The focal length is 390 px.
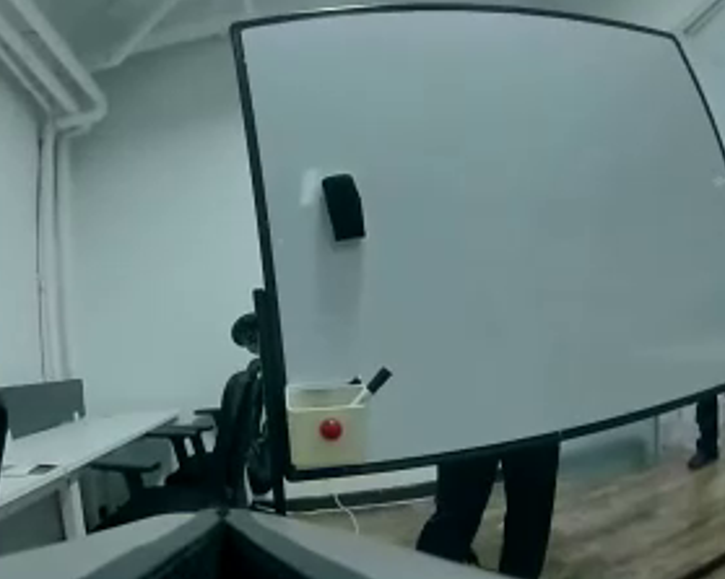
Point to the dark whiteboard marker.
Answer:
(372, 385)

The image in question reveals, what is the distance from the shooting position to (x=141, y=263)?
7.431 ft

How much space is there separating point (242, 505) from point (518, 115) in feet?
4.84

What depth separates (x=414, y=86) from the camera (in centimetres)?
75.4

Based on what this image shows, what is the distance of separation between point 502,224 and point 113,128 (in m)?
2.78

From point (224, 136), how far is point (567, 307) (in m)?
2.49

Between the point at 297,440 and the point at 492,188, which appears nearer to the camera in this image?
the point at 297,440

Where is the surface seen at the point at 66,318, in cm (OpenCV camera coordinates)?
(-184.8, 16.3, 199.9)

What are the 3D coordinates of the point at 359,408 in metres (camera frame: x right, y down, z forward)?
(0.001, 0.164, 0.542)

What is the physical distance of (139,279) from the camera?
224.4 centimetres

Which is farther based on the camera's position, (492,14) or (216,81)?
(216,81)

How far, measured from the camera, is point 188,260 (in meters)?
2.35

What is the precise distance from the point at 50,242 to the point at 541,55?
260.3cm

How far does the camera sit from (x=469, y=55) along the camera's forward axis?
2.589 feet

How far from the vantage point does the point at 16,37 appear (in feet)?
4.51

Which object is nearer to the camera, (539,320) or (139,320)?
(539,320)

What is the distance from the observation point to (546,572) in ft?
4.96

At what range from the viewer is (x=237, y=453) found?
1.38 m
